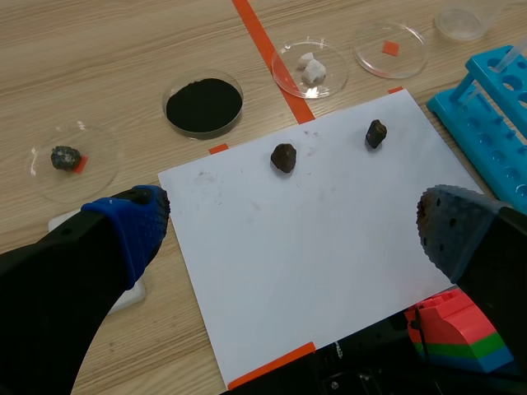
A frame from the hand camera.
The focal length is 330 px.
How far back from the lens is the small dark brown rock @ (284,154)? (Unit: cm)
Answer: About 31.9 cm.
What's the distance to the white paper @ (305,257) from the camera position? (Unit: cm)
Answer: I'd say 29.7 cm.
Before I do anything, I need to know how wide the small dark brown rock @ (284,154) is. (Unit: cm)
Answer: Somewhere near 2.4 cm.
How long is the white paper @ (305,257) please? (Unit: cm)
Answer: Around 29.7 cm, longest side.
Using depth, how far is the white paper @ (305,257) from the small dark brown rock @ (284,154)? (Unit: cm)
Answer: That's roughly 10.2 cm.
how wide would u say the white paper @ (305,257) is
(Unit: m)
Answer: 0.211 m or so.
